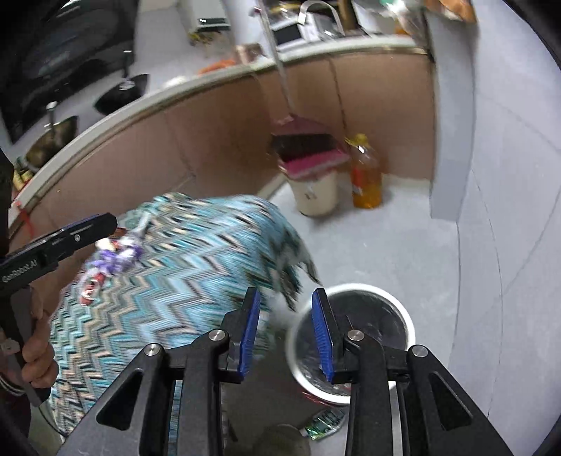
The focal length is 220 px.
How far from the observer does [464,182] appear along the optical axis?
0.633 meters

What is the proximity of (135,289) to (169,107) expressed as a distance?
719 mm

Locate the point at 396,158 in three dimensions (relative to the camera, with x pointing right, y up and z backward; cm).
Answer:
(55.9, 40.5, -93.2)

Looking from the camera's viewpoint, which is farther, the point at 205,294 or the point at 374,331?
the point at 374,331

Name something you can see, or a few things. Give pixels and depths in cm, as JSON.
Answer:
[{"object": "green packet", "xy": [324, 423], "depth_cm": 40.4}, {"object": "white trash bin", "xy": [380, 319], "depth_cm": 43.2}]

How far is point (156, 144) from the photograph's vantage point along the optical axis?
2.124 ft

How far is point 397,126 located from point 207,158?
2.907 ft

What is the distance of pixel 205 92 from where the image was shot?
0.747 meters

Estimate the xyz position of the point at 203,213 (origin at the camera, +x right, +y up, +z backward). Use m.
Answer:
(-0.158, 0.049, -0.396)

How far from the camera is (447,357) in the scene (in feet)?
1.427

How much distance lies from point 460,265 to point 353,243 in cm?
46.7

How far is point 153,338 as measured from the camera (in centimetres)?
21.7

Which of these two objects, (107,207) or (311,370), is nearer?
(311,370)

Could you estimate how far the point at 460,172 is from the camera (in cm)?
62.1

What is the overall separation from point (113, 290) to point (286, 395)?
20.55 inches

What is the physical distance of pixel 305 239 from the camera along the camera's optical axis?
970mm

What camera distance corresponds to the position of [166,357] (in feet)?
0.213

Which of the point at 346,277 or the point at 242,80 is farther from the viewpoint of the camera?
the point at 242,80
